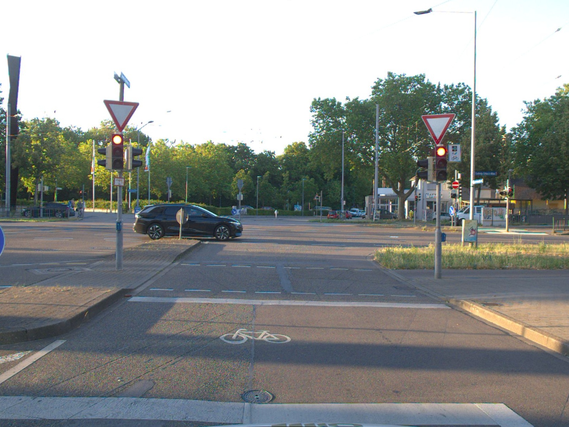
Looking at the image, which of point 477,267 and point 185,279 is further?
point 477,267

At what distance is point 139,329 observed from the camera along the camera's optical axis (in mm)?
7469

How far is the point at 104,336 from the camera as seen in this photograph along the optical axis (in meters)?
7.11

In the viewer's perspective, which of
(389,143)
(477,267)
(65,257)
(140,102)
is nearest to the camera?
(140,102)

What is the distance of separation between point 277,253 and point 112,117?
8278mm

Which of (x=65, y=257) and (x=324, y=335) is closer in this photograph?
(x=324, y=335)

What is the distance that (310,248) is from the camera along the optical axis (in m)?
23.1

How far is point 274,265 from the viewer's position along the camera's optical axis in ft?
53.2

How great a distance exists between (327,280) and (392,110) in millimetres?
52442

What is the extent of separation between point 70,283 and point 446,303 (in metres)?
7.39

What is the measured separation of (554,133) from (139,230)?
52.0m

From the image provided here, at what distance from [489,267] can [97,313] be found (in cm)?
1192

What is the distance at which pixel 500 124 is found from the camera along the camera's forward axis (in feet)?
199

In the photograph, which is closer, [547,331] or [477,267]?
[547,331]

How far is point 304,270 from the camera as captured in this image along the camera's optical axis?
15405mm

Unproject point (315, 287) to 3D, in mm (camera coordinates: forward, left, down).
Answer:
(12153, -649, 1495)

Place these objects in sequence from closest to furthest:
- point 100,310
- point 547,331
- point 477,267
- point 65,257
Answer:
1. point 547,331
2. point 100,310
3. point 477,267
4. point 65,257

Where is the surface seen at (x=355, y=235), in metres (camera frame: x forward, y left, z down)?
(31.00, -3.83, 1.14)

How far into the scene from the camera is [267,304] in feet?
32.3

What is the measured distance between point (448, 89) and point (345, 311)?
64810 millimetres

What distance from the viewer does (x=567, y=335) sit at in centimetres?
708

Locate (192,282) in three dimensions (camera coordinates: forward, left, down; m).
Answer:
(12.31, 1.97, 1.41)

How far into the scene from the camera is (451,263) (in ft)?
55.2
